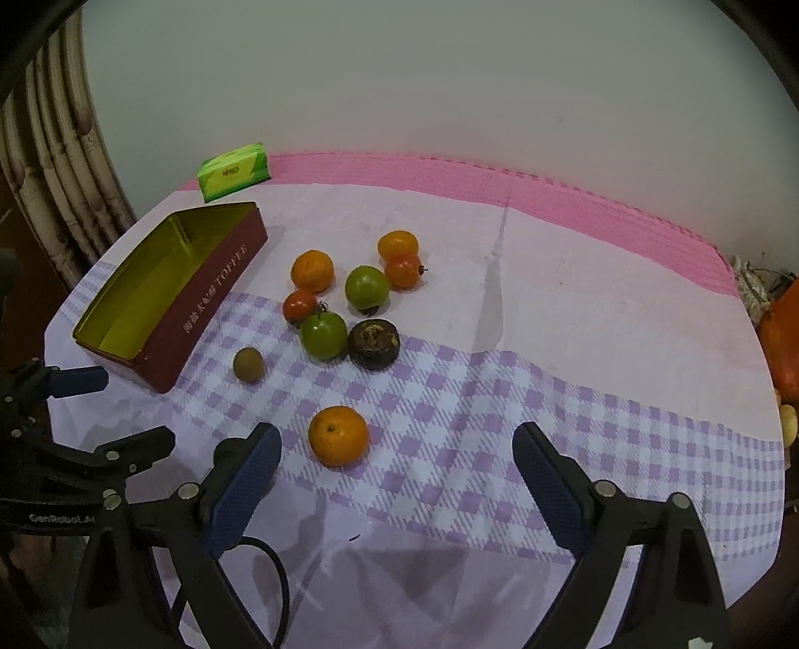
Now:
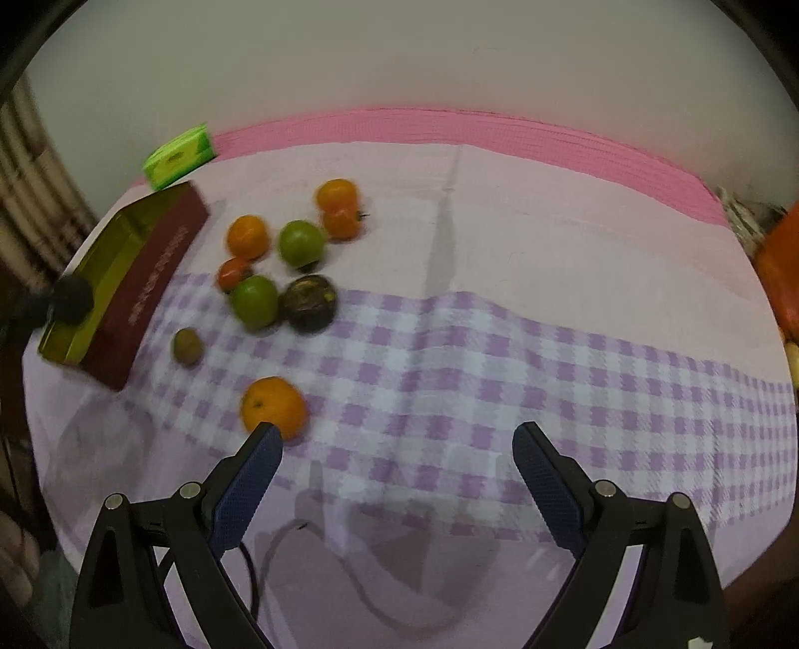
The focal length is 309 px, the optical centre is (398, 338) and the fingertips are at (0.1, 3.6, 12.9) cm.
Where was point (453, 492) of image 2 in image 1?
[490, 515]
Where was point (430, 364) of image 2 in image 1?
[478, 409]
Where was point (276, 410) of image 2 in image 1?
[348, 436]
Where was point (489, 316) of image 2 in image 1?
[528, 374]
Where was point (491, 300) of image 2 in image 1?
[530, 361]
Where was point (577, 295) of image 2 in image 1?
[598, 360]
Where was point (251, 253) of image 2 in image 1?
[317, 287]
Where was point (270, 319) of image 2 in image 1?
[336, 353]
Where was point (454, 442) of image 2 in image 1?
[494, 475]
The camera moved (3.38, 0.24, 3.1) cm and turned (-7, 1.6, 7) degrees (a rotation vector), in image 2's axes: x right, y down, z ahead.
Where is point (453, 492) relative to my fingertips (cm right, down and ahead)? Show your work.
In image 1: (490, 515)
Lens distortion: too large to triangulate
Estimated depth ~ 13.8 cm
Right of the camera ~ 2.8 cm
Down from the camera ~ 7.7 cm
Offset = (right, down, depth) - fingertips = (2.8, 7.7, 13.8) - (0.1, 3.6, 12.9) = (2.7, 4.1, 0.9) cm
If I closed now, would that point be between the fingertips? no
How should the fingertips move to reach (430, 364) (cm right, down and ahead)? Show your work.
In image 1: (478, 409)
Lens distortion: too large to triangulate
Estimated depth ~ 17.3 cm
Right of the camera = (x - centre x) * depth / focal length = (430 - 398) * 17.3 / 309 = 1.8 cm
Down from the camera = (y - centre y) * depth / focal length = (364 - 338) * 17.3 / 309 = 1.5 cm
Offset = (right, down, depth) - fingertips = (1.8, 1.5, 17.3) - (0.1, 3.6, 12.9) = (1.7, -2.1, 4.4) cm
If I closed now, would that point be between the fingertips? no
